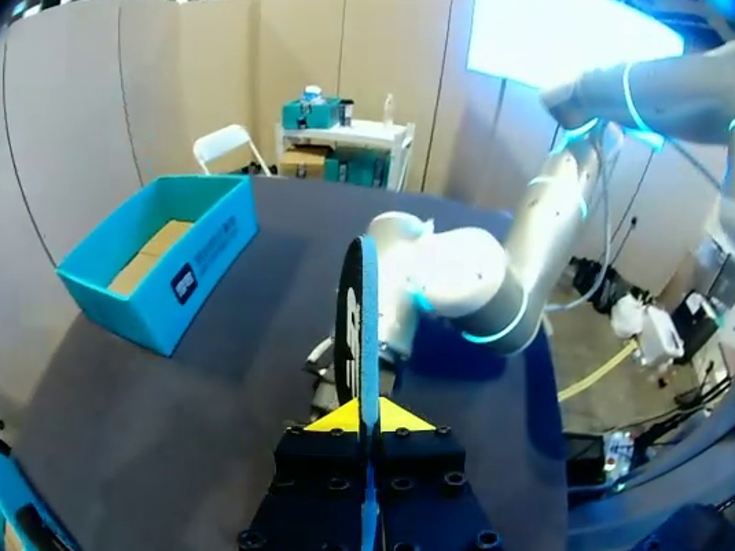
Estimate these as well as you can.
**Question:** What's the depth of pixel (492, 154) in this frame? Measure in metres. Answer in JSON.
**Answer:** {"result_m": 1.75}

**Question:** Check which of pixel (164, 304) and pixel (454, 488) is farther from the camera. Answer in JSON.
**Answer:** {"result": "pixel (164, 304)"}

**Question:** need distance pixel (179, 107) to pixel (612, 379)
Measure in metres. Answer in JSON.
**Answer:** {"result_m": 3.42}

